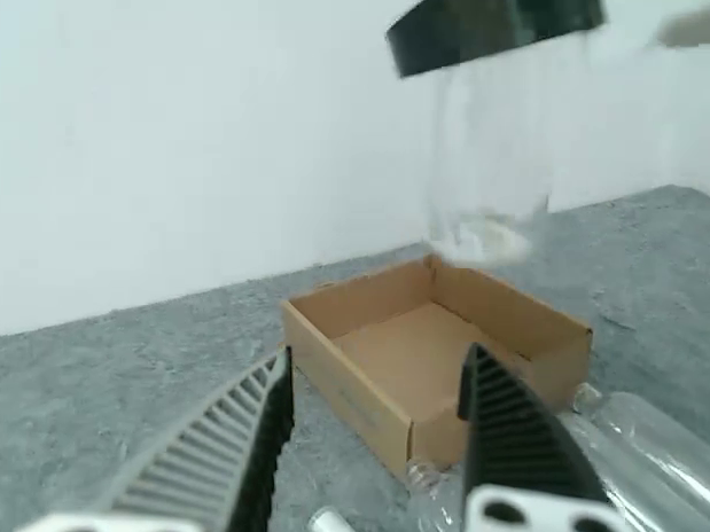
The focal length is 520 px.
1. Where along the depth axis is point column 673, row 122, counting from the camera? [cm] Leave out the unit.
69
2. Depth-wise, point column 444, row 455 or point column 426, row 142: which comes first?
point column 444, row 455
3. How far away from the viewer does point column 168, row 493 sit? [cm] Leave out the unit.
8
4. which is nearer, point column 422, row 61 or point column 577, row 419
point column 422, row 61
